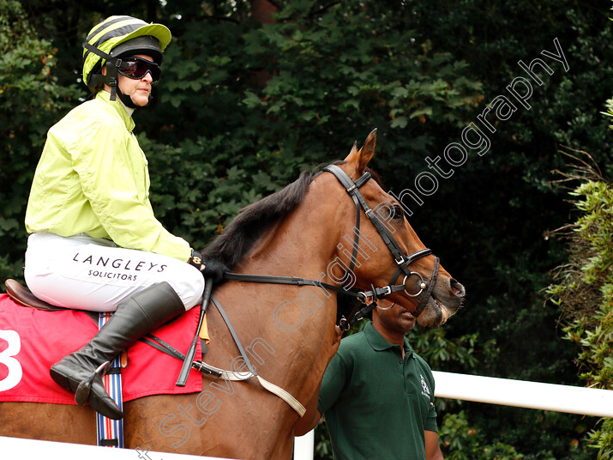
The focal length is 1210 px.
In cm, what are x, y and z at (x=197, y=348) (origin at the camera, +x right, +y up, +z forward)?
(-45, -49, 502)

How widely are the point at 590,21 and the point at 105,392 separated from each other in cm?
1080

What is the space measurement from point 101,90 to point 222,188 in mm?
6108

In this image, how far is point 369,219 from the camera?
18.8ft

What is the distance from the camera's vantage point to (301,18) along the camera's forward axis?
12.5 metres

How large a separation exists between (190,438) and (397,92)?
24.1 feet

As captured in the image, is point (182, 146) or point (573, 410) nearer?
point (573, 410)

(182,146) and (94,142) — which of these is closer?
(94,142)

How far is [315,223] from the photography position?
572 centimetres

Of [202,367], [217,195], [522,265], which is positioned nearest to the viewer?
[202,367]

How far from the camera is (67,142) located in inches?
198

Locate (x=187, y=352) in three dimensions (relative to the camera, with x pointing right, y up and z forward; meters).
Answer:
(-0.49, -0.51, 5.01)

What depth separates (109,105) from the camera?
545cm

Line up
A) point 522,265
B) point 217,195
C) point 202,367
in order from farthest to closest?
point 522,265 → point 217,195 → point 202,367

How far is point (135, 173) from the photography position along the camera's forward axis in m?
5.52

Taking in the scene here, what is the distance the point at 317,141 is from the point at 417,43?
2.16 meters

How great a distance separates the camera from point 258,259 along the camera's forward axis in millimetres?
5677

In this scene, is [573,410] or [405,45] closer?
[573,410]

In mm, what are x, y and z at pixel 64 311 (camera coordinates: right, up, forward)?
(-1020, -345, 5097)

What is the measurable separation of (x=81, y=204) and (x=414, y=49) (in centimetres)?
853

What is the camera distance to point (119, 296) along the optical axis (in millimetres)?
5023

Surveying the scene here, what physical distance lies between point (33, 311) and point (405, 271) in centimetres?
176

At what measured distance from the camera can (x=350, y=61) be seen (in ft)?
39.9
